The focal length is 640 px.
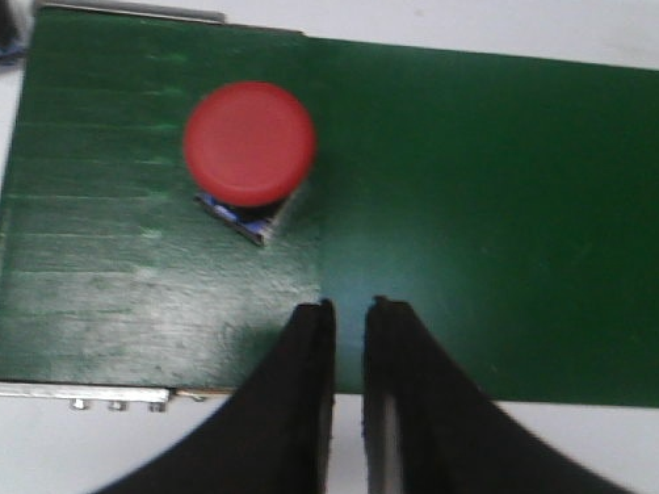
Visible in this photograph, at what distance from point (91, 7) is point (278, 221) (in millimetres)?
118

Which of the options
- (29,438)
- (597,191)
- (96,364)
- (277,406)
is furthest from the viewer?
(29,438)

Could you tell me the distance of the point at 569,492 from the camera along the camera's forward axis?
0.208ft

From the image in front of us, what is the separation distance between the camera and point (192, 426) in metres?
0.32

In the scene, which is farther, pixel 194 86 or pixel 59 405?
pixel 59 405

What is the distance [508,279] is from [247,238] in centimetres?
10.8

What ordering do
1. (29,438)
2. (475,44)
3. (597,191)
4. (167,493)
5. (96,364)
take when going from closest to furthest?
(167,493)
(96,364)
(597,191)
(29,438)
(475,44)

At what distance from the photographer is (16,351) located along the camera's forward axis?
0.25 metres

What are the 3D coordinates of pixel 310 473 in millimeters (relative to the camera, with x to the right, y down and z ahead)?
(-2, 29, 86)

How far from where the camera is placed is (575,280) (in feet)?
0.88

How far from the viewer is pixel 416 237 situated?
265 millimetres

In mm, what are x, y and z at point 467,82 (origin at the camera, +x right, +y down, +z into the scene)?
(60, -72, 274)

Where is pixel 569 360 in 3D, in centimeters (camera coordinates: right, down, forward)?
(9.7, 4.6, 26.2)

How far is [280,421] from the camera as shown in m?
0.08

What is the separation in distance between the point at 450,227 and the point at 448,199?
0.01m

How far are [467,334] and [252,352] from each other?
0.09m

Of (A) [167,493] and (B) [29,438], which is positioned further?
(B) [29,438]

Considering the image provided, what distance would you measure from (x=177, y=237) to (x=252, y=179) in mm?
83

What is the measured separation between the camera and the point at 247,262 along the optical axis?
0.850ft

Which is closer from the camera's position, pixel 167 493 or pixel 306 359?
pixel 167 493

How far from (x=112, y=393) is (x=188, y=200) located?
0.08 meters

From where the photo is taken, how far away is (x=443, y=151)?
270mm

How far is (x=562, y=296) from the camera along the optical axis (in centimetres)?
26.6
